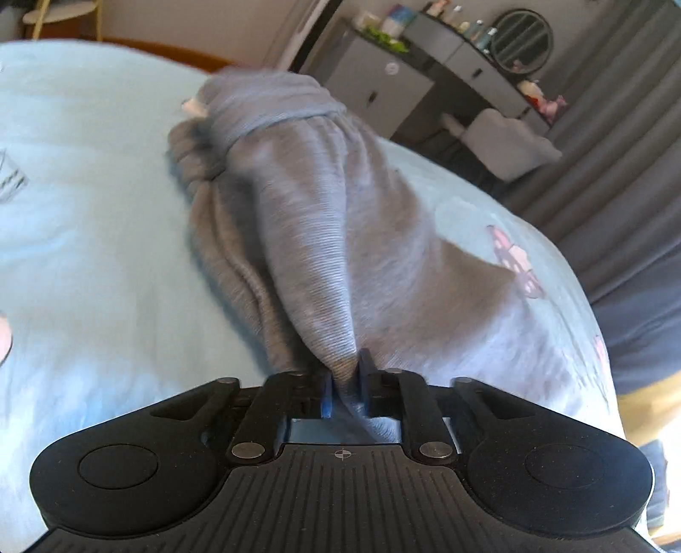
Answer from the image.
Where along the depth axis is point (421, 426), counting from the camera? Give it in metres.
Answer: Around 0.070 m.
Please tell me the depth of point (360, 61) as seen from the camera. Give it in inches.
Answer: 38.6 in from the camera.
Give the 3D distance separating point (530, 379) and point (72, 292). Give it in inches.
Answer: Close to 13.9 in.
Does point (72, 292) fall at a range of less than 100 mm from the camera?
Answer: No.
